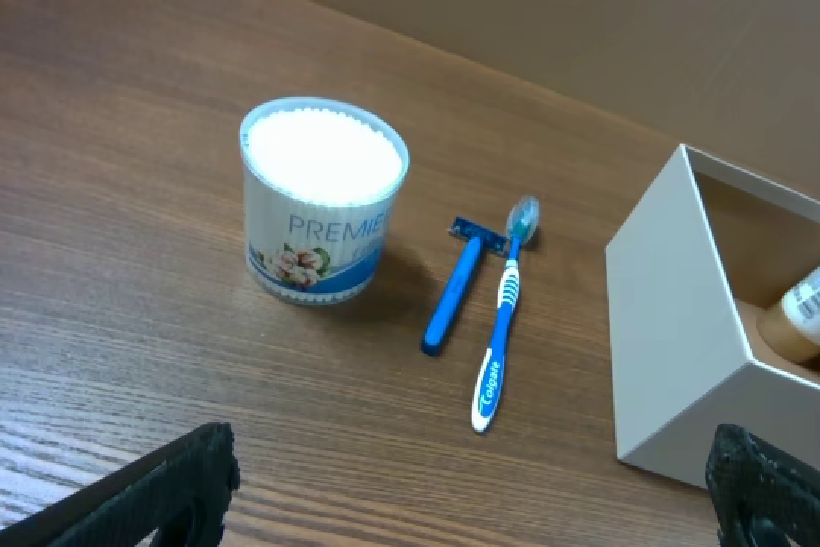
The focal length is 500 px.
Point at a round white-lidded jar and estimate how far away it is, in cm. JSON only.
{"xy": [324, 152], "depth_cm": 24.0}
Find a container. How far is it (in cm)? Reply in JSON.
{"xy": [313, 237], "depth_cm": 23.5}
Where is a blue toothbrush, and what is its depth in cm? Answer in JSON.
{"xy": [526, 213], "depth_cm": 36.2}
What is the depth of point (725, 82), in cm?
56.7
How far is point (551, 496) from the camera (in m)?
0.244
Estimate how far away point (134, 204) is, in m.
0.279
